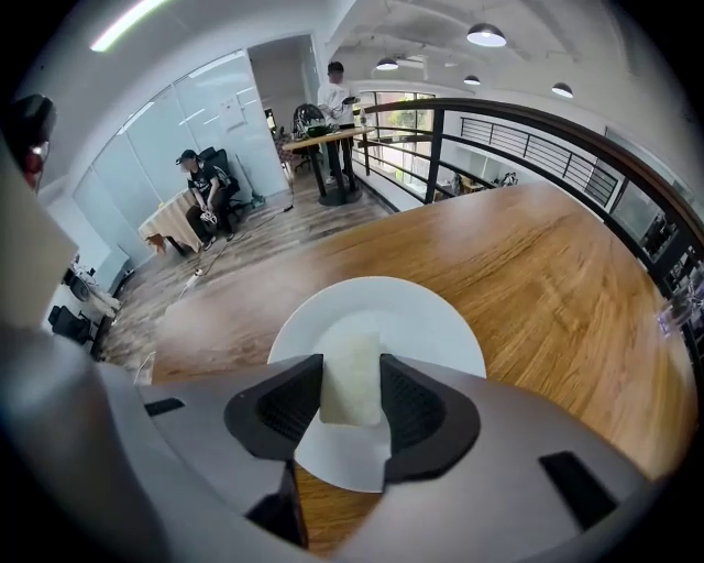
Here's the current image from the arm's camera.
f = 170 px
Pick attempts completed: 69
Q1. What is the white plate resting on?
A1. The white plate is on a wooden table.

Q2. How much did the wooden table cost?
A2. Can't tell from the photo.

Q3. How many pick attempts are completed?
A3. 69 pick attempts

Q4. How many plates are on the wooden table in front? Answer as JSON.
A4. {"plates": 1}

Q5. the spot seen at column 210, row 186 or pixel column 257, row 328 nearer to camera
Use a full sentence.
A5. Of pixel column 257, row 328 and the spot seen at column 210, row 186, the one nearer the lens is pixel column 257, row 328.

